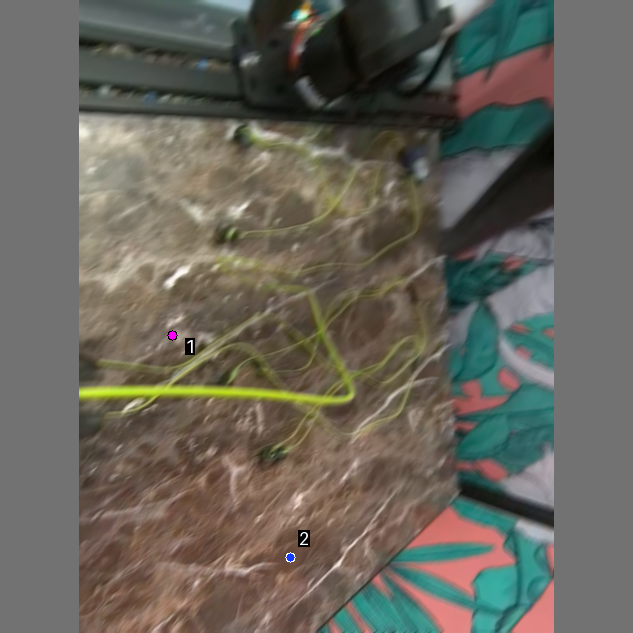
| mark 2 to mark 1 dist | 35.2 cm |
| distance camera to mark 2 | 45.8 cm |
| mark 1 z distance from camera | 36.2 cm |
